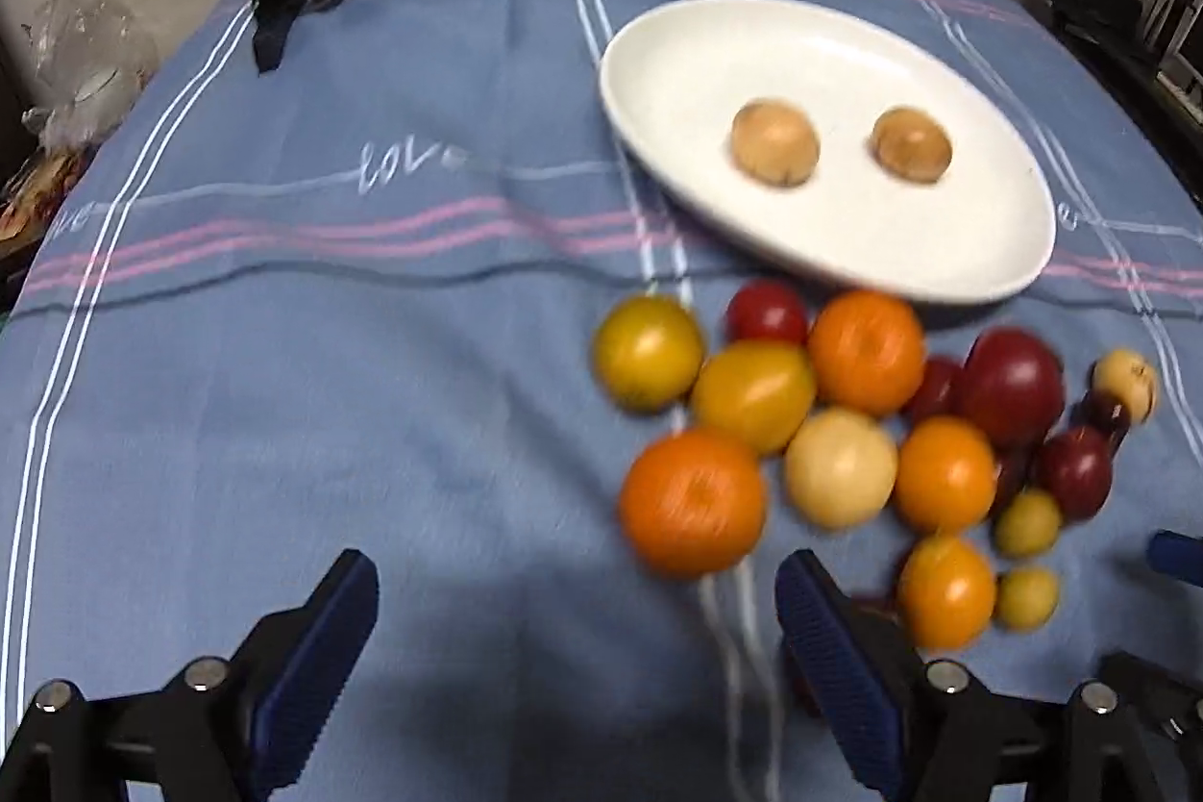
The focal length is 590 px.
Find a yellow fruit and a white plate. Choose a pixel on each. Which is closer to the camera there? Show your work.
Yellow fruit: pixel (753, 395), depth: about 18.0 cm
White plate: pixel (971, 235), depth: about 24.6 cm
Comparison: 18.0 < 24.6
Closer to the camera: yellow fruit
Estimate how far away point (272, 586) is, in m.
0.18
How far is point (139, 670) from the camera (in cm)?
15.8
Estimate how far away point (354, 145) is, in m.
0.28
